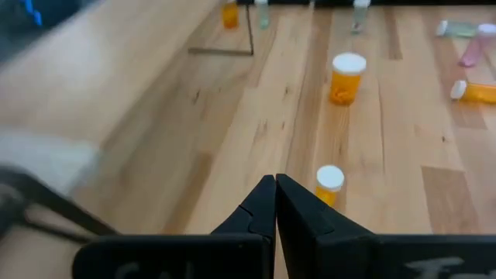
1. A graduated filter darkens the photo progressively toward its top edge. Which of the orange bottle near (229,25) or the white cap near (329,173) gets darkened more? Answer in JSON.
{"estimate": "the orange bottle"}
2. Would pulling the orange bottle near (229,25) toward the white cap near (329,173) mean dragging it to the left in the image? Answer in JSON.
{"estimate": "no"}
3. To grab the orange bottle near (229,25) from the side while staying clear of the white cap near (329,173), approach from its right or left side, camera's view? Answer in JSON.
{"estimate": "left"}
4. If a robot cleared objects in order of distance from the camera, farthest first, would the orange bottle near (229,25) be cleared before the white cap near (329,173)? Answer in JSON.
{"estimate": "yes"}
